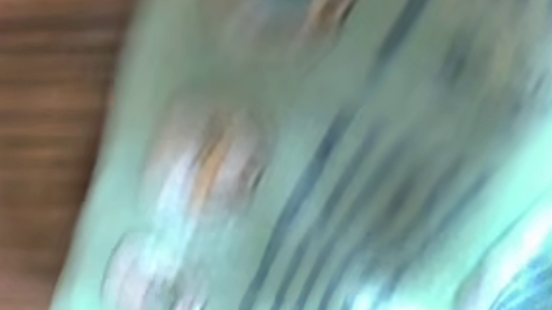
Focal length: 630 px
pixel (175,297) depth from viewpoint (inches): 3.0
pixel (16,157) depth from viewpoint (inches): 3.7
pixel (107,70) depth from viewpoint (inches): 3.4
